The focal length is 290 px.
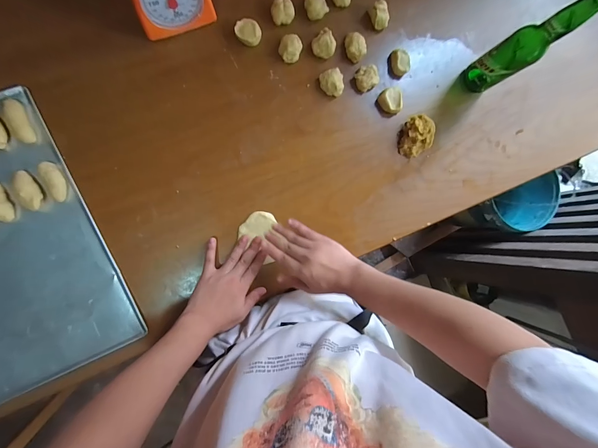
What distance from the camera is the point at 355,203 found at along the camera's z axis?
56.1 centimetres

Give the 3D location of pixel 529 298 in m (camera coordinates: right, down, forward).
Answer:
(0.869, 0.282, 1.081)

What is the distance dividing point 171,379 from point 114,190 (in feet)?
1.057

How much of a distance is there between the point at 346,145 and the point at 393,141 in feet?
0.329

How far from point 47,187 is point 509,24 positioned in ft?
3.041

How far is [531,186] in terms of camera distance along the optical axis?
3.646 ft

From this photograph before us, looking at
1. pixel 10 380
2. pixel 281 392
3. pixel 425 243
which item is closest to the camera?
pixel 281 392

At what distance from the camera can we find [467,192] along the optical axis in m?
0.595

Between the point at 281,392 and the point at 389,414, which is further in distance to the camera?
the point at 281,392

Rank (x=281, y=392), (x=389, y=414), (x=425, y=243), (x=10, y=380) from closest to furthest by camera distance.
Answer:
(x=389, y=414) → (x=281, y=392) → (x=10, y=380) → (x=425, y=243)

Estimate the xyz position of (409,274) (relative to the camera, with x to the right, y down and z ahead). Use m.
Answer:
(0.532, 0.241, 1.375)

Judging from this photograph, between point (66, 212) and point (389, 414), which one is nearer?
point (389, 414)

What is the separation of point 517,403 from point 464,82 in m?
0.581

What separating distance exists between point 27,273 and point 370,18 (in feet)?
2.476

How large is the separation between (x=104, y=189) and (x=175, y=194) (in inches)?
4.42

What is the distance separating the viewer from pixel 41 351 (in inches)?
18.15

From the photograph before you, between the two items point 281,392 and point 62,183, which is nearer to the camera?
point 281,392

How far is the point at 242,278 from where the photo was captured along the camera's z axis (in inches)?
19.40

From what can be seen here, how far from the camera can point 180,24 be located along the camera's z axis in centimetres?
48.8

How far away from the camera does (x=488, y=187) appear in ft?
1.979

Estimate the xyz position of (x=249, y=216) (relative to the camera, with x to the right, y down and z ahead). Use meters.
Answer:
(-0.091, -0.014, 0.525)

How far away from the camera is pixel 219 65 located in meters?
0.512

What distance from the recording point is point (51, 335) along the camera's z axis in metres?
0.464
